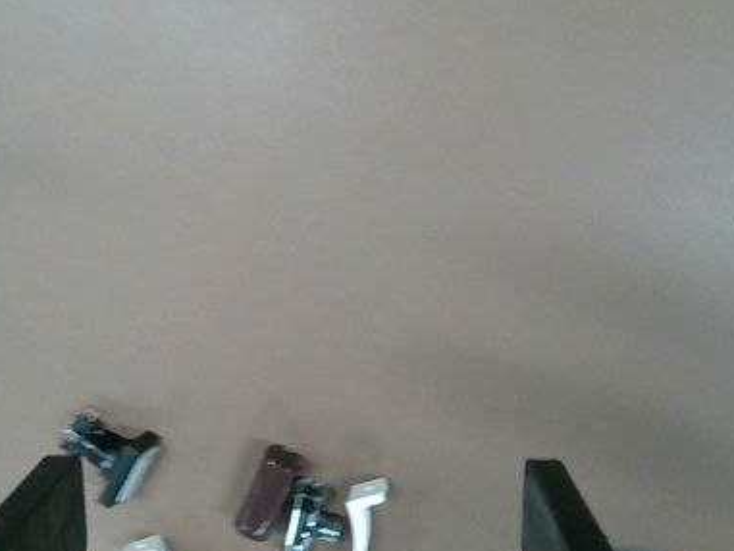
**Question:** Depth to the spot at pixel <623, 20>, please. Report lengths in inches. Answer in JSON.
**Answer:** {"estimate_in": 18.6}

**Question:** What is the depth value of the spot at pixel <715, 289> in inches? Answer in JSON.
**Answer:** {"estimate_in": 19.9}

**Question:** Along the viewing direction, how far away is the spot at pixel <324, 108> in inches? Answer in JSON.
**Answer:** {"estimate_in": 19.5}

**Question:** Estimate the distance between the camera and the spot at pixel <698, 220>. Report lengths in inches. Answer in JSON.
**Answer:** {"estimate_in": 19.6}

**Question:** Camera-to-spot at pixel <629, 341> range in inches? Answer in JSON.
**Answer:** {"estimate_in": 20.3}

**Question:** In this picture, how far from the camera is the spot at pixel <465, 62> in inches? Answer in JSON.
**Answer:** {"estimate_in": 19.1}

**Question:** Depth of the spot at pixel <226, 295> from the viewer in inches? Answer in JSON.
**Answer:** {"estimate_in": 20.7}

